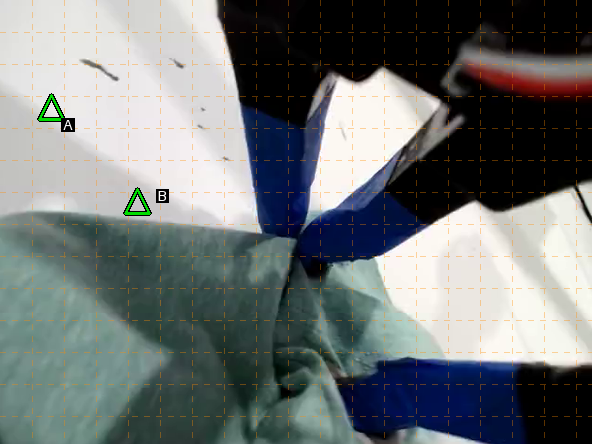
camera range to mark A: 145 mm
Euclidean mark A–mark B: 40 mm
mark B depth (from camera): 144 mm
